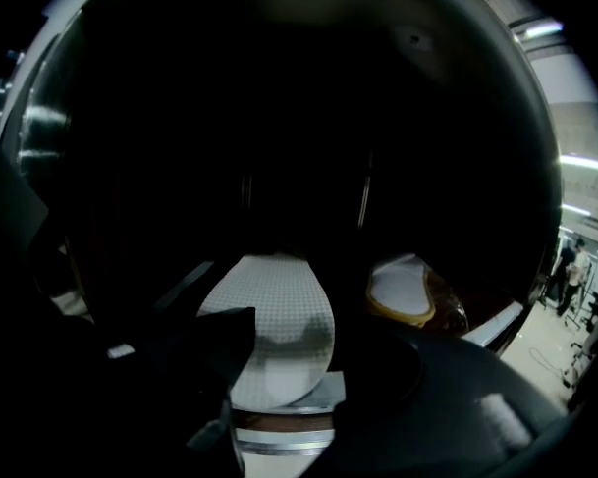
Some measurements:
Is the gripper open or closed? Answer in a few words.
It looks open.
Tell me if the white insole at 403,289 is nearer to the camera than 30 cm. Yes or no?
Yes
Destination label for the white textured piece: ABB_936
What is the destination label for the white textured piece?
The destination label for the white textured piece is ABB_936.
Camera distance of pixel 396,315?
13 cm
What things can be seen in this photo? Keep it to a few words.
Dark gripper, white textured insole-like piece, yellow-edged sole-like piece, people, ceiling lights
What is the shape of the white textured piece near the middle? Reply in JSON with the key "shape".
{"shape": "rounded, elongated oval"}
